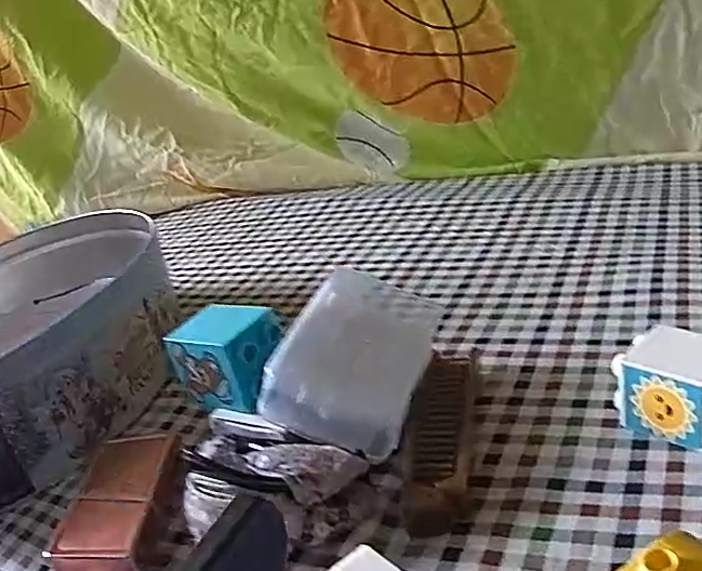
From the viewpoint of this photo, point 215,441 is 240 mm away.
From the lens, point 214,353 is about 255 mm away.
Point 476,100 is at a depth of 525 mm.
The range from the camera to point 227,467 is 212 mm.
